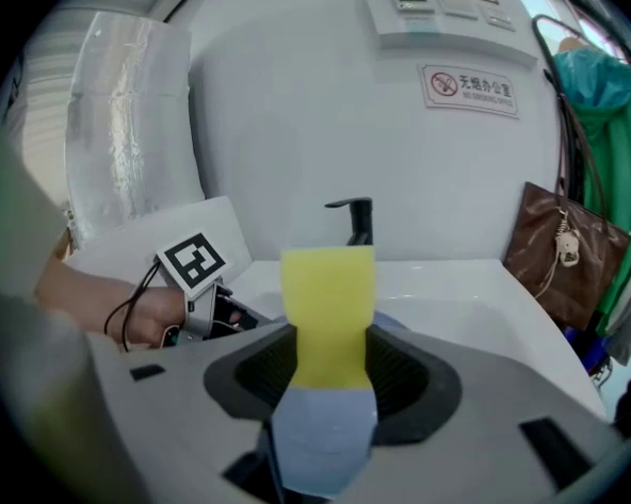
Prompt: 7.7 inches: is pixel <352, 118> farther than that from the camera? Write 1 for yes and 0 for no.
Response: 1

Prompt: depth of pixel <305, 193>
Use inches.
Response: It's 16.0 inches away.

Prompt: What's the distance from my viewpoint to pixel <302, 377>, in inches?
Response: 4.1 inches, roughly.

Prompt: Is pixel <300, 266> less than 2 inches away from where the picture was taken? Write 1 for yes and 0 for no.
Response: 0

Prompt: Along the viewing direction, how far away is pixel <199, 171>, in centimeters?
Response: Its depth is about 49.1 centimeters.

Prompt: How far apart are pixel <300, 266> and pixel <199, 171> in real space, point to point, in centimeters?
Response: They're about 64.2 centimeters apart.

